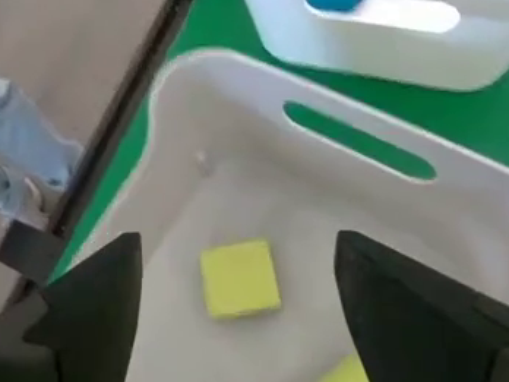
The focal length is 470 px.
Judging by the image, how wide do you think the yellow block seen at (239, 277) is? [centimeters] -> 3.1 cm
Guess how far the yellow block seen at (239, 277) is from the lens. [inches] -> 8.1 in
